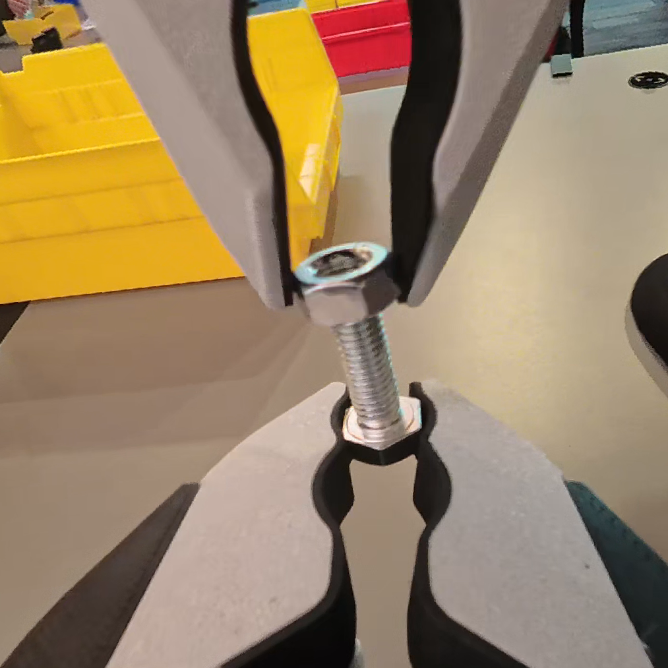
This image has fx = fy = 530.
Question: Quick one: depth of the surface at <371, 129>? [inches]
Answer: Maybe 21.6 inches.

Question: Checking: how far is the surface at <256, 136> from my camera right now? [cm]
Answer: About 7.3 centimeters.

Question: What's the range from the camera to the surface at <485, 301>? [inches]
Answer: Roughly 13.0 inches from the viewpoint.

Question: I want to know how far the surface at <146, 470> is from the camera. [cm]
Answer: 28.6 centimeters or so.

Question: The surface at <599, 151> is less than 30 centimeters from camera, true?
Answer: No.

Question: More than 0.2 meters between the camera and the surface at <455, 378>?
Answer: Yes.

